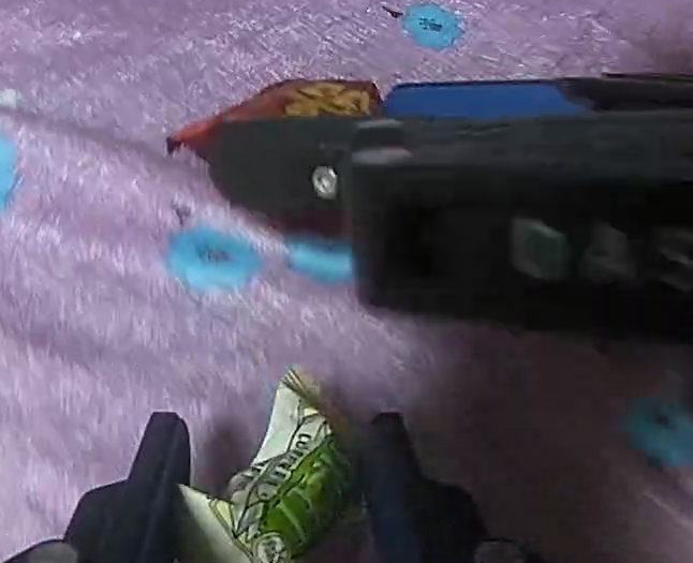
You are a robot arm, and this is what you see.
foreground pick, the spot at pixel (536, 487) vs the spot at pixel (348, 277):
The spot at pixel (536, 487)
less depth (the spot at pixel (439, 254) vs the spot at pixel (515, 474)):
The spot at pixel (439, 254)
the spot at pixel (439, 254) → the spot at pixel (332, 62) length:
140 mm
